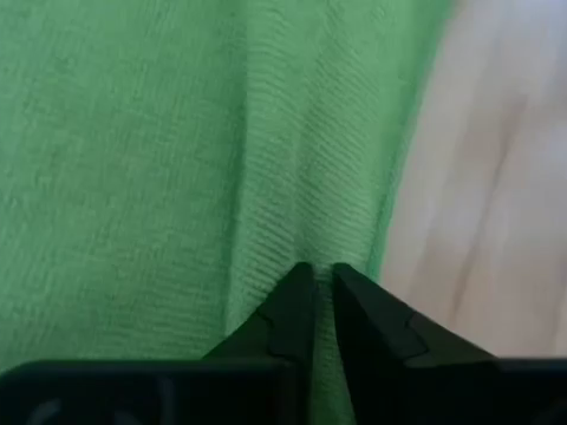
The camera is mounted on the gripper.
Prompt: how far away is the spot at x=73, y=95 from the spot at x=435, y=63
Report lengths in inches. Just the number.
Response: 5.0

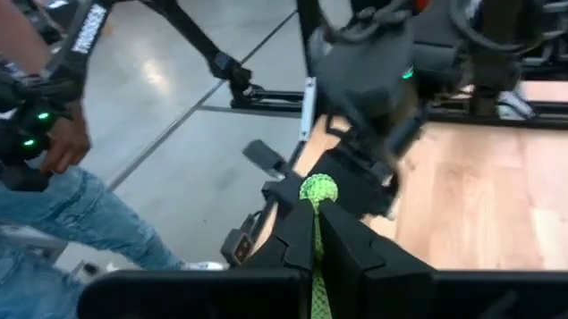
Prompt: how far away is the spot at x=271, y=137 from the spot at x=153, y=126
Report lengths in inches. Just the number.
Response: 46.2

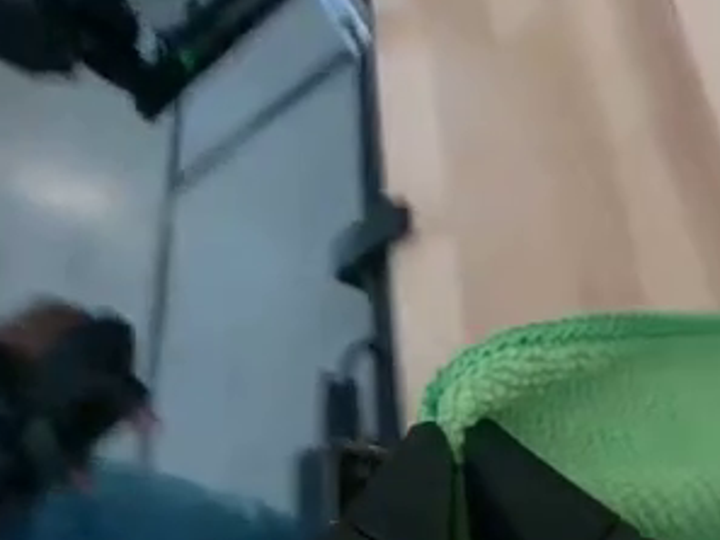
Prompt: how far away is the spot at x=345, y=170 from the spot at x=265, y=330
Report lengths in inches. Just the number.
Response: 58.9

